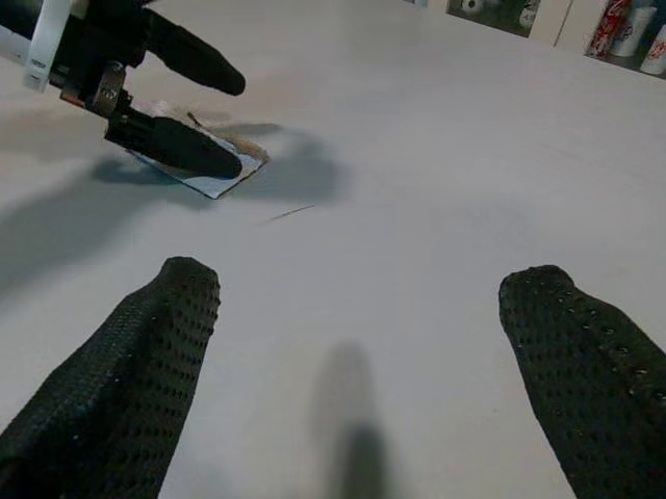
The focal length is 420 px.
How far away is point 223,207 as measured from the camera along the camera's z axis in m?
0.241

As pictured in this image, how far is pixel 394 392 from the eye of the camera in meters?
0.158

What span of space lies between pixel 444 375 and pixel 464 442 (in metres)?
0.026

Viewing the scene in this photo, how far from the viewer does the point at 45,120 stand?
12.26 inches

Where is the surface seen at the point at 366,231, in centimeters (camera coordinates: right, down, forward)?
(2.0, -0.5, 22.8)

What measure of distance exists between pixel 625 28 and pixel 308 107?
2.587ft

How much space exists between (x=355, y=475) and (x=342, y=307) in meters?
0.070

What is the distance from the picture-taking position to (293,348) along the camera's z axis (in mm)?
172

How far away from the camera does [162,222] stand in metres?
0.229

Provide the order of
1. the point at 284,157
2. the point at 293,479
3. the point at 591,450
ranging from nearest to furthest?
1. the point at 591,450
2. the point at 293,479
3. the point at 284,157

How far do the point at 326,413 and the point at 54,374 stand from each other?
10.6 cm

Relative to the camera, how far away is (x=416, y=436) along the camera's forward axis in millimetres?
146

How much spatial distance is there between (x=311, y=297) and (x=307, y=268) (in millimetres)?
19

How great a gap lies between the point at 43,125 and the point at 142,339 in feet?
1.027

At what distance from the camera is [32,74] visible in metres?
0.219

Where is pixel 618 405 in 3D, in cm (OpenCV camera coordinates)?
(4.4, 2.5, 6.3)

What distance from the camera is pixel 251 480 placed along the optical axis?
13.4 centimetres

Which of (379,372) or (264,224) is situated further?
(264,224)

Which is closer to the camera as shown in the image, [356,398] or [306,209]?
[356,398]

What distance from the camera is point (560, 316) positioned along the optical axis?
76 mm

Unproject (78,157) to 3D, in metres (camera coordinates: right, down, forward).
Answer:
(-0.162, -0.054, 0.274)

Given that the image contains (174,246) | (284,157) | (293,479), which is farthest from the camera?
(284,157)

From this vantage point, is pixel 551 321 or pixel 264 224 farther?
pixel 264 224
